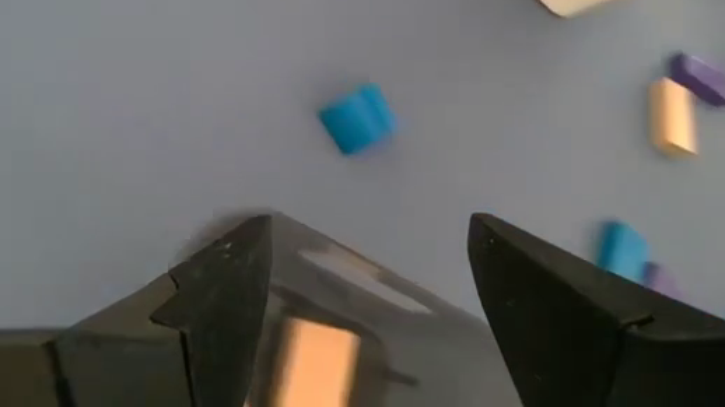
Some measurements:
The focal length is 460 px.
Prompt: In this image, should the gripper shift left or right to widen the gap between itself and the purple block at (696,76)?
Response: Left

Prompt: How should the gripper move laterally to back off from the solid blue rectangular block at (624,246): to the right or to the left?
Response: Left

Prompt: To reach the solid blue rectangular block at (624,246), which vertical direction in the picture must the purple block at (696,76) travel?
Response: Down

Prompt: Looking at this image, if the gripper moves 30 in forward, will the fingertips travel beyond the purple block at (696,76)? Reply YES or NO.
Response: YES

